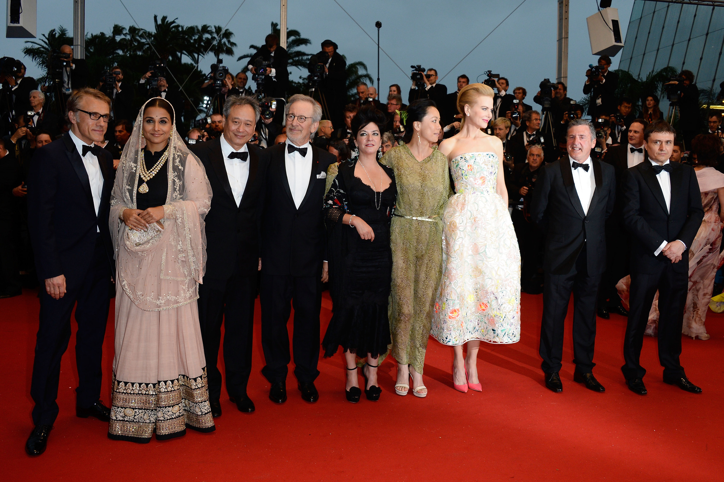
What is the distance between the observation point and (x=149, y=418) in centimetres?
288

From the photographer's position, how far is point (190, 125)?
21406 millimetres

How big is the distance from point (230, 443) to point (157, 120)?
1681 millimetres

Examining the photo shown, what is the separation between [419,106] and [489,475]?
213cm

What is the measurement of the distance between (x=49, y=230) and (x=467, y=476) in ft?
7.66

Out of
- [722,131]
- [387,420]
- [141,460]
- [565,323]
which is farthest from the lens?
[722,131]

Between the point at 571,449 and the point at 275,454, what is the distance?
1493 millimetres

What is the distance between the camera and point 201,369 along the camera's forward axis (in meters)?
3.00

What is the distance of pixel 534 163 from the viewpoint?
22.4ft

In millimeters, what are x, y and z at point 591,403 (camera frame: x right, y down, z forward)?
(1415, 1003, 3531)

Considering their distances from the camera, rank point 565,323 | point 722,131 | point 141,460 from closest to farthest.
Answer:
1. point 141,460
2. point 565,323
3. point 722,131

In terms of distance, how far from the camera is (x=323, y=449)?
2.85 metres

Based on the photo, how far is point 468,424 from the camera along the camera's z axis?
10.5 feet

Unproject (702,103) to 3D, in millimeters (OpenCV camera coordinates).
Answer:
(10739, -4351, 18062)

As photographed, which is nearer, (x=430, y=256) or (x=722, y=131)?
(x=430, y=256)

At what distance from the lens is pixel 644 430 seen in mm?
3143

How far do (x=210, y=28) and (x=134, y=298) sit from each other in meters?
19.9

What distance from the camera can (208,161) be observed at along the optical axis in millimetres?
3199

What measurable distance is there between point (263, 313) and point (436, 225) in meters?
1.20

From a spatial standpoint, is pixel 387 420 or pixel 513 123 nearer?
pixel 387 420

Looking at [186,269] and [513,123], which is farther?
[513,123]

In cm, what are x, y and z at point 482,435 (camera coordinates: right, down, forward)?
(64, 104, 305)

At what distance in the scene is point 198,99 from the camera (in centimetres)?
1900
